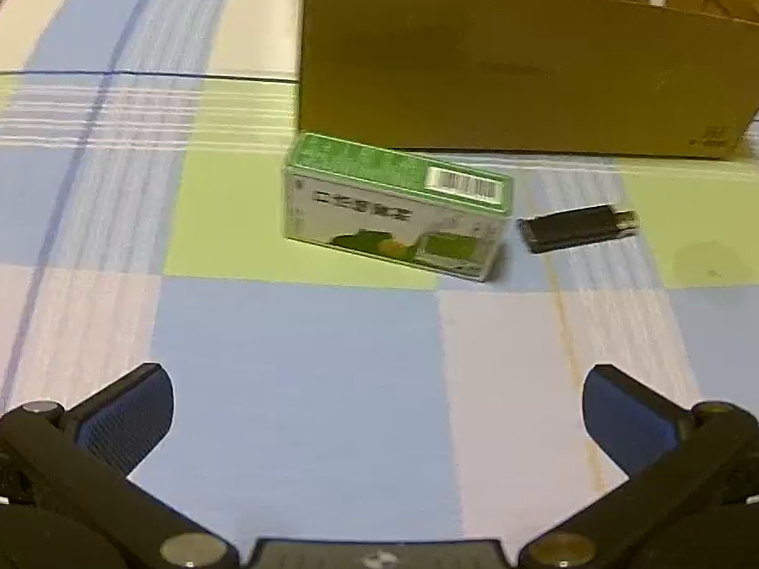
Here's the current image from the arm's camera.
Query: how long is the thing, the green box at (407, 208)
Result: about 11.3 cm
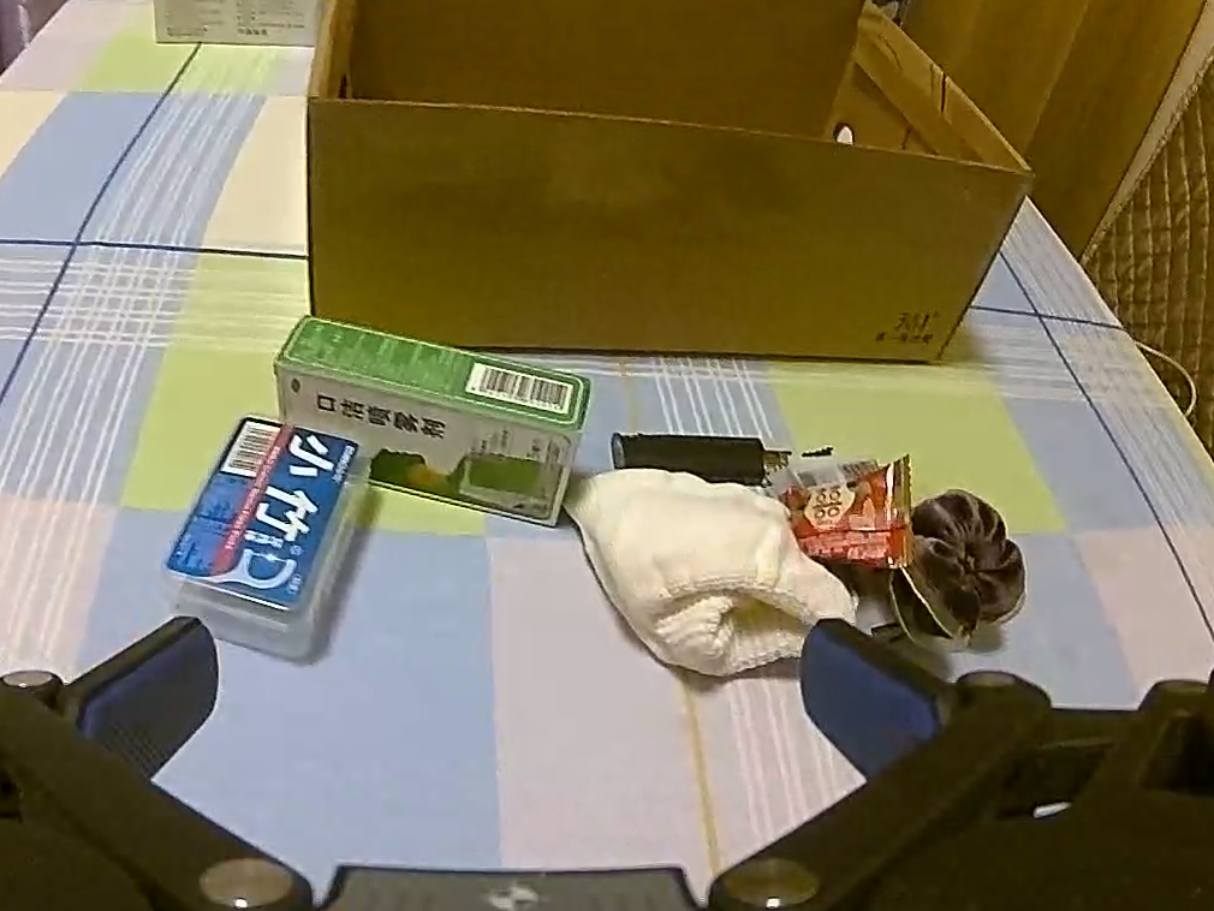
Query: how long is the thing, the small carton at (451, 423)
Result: about 11.2 cm
